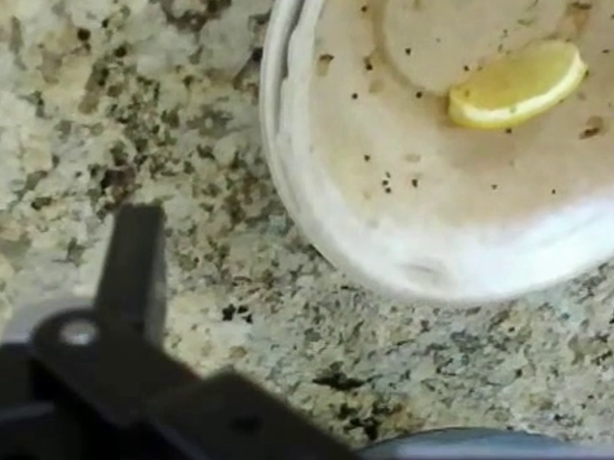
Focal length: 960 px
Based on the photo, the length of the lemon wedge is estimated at fifty-seven millimetres.
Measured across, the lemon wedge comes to twenty-seven millimetres.
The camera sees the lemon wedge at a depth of three hundred seventy-five millimetres.
